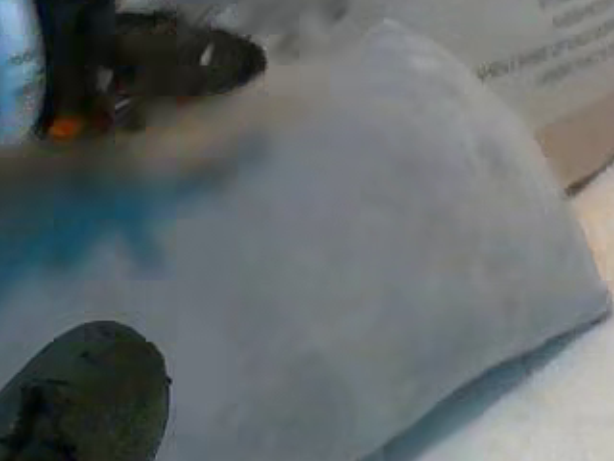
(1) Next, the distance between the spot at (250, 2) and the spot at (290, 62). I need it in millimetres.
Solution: 40 millimetres
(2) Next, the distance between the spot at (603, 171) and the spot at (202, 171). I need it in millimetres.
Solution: 517 millimetres
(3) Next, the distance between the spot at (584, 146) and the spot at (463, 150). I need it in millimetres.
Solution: 343 millimetres
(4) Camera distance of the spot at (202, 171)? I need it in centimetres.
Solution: 35.5 centimetres
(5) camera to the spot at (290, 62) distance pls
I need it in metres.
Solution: 0.476 metres
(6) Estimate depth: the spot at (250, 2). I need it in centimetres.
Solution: 46.3 centimetres
